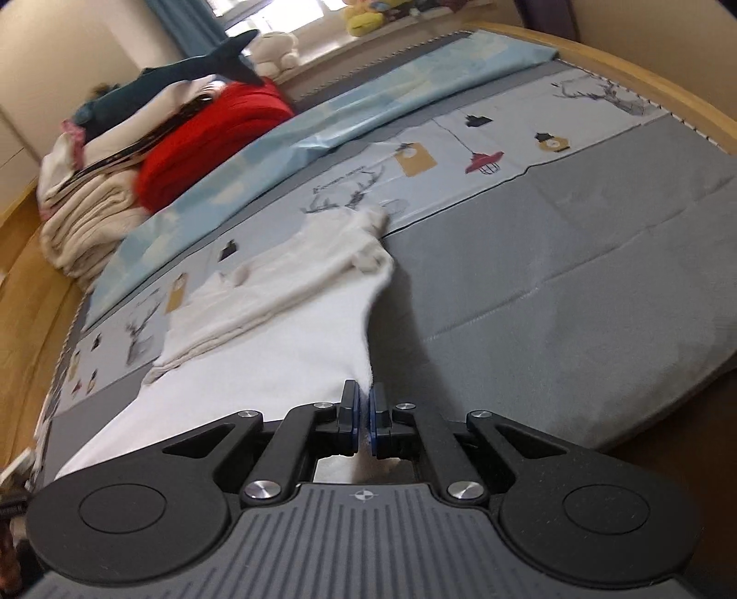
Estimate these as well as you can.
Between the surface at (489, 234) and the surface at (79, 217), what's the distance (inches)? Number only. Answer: 55.5
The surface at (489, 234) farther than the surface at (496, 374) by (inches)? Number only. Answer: 4.3
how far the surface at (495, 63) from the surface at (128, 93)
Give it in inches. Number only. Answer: 49.4
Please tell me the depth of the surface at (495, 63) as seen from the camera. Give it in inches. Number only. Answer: 28.4
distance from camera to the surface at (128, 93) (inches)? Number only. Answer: 34.1
